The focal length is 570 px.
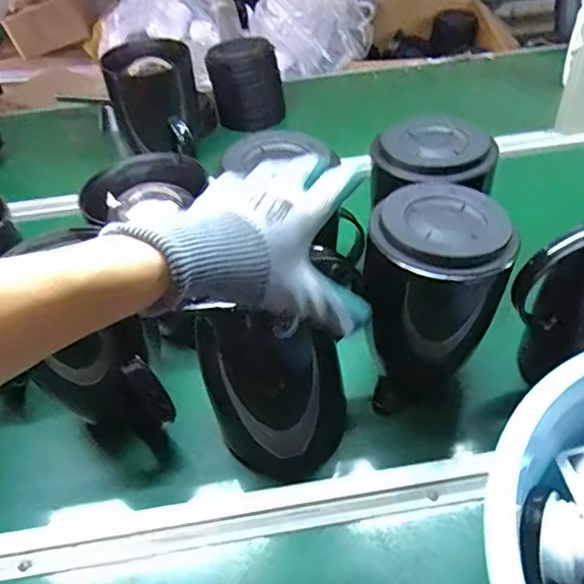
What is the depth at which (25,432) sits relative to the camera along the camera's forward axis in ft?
1.947

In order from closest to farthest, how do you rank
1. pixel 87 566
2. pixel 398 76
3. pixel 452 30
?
pixel 87 566 < pixel 398 76 < pixel 452 30

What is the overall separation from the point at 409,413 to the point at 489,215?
0.735 ft

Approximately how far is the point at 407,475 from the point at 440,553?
0.074 meters

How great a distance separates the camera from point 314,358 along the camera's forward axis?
0.522 m

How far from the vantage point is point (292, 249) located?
35.2 centimetres

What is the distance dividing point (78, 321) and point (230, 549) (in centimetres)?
30.1

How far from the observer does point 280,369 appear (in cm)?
51.2

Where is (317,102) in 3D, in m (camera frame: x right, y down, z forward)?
(0.053, -0.394, 1.180)

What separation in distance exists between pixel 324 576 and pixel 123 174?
17.39 inches

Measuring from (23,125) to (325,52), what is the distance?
0.747 m

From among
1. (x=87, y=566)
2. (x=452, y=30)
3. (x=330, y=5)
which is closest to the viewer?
(x=87, y=566)

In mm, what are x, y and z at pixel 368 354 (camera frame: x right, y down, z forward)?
(80, 67, 598)

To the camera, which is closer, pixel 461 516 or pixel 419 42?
pixel 461 516

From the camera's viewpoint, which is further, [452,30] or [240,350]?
[452,30]

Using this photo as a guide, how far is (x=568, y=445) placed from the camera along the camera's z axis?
46.3 cm

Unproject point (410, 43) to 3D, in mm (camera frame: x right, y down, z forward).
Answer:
(375, -785, 1789)

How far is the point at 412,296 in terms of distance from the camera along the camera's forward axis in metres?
0.494

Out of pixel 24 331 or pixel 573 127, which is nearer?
pixel 24 331

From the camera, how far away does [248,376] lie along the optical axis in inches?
19.77

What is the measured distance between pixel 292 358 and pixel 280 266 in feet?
0.607

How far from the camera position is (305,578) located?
18.62 inches

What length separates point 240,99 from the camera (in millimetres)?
975
